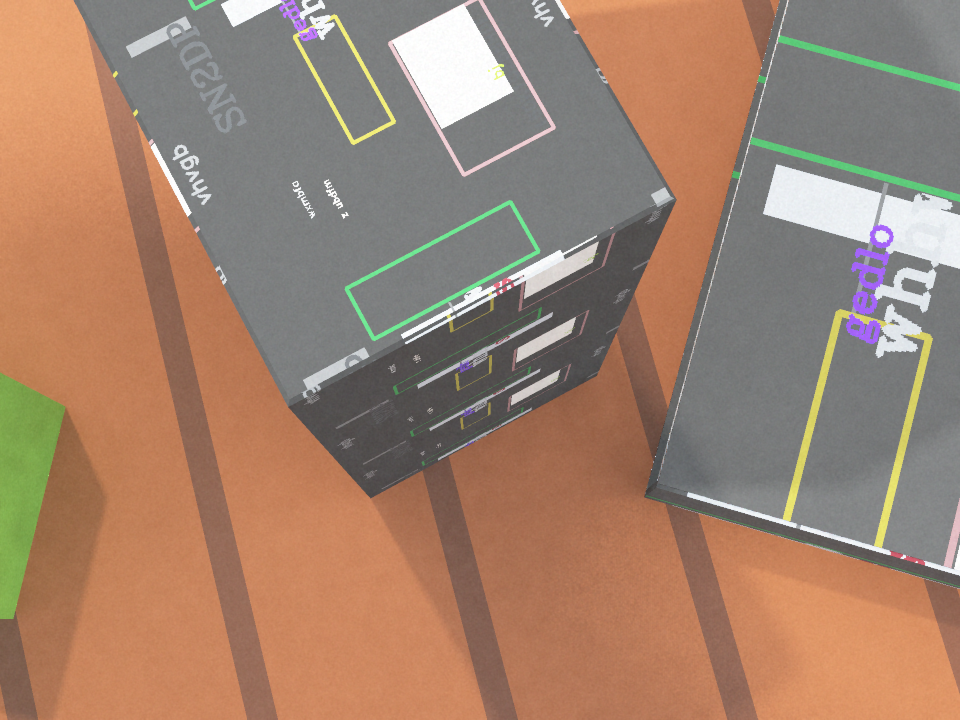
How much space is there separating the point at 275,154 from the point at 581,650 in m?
0.191

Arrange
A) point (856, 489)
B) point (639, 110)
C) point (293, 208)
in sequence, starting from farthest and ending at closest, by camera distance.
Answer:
point (639, 110)
point (856, 489)
point (293, 208)

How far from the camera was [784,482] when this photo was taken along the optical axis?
1.170 ft

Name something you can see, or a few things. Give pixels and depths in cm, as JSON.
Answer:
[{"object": "box", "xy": [398, 202], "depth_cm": 22.7}]

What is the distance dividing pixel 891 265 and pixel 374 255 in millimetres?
182

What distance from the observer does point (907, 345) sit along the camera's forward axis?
362 mm

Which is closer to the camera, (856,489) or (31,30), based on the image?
(856,489)

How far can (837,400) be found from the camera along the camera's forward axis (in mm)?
360

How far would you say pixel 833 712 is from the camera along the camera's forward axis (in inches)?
14.79

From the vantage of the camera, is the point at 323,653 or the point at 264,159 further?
the point at 323,653

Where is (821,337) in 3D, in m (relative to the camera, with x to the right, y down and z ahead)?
(0.082, -0.005, 0.363)

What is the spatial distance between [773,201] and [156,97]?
0.184m

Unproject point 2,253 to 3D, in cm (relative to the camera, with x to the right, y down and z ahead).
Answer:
(-12.6, -2.8, 39.7)

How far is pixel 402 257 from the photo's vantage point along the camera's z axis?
0.740 feet

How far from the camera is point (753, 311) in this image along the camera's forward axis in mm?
364

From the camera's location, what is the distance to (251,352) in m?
0.392

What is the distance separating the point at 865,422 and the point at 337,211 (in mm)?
178

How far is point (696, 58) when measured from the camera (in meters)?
0.406
